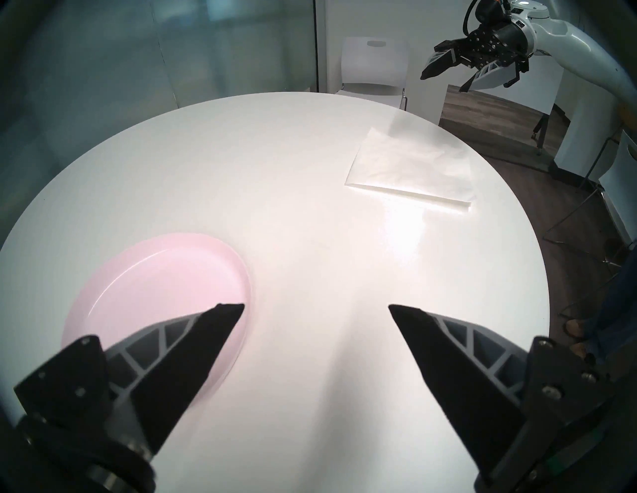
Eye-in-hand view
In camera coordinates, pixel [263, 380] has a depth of 17 centimeters.
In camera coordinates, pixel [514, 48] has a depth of 26 centimeters.
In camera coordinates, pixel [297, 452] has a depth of 14 centimeters.
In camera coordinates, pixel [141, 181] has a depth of 36 centimeters.
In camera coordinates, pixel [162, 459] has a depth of 13 centimeters.
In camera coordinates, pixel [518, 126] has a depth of 234 centimeters.
